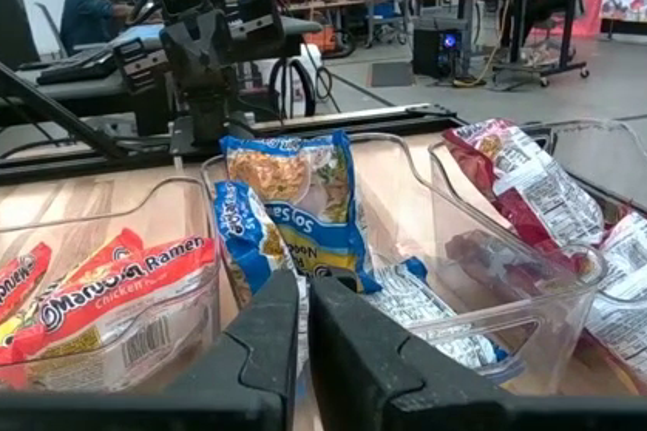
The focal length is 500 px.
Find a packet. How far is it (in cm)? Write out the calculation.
Pixel: (552, 212)
Edge pixels: (465, 127), (583, 245)
Span in the image = sqrt((583 - 465)^2 + (245 - 127)^2) = 167 px
True span ≈ 10.2 cm
Distance from the camera = focal length * true span / span in the image = 500 * 10.2 / 167 = 30.5 cm
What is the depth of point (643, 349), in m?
0.250
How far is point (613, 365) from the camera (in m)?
0.271
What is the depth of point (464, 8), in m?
3.846
